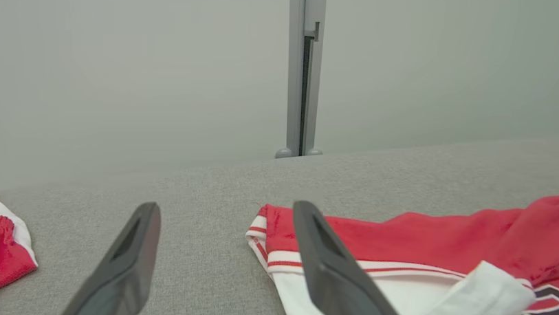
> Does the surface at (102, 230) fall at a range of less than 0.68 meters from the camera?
Yep
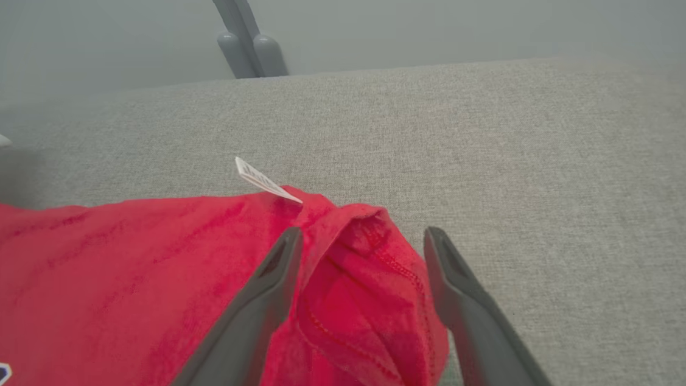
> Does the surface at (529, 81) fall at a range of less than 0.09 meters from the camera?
Nope
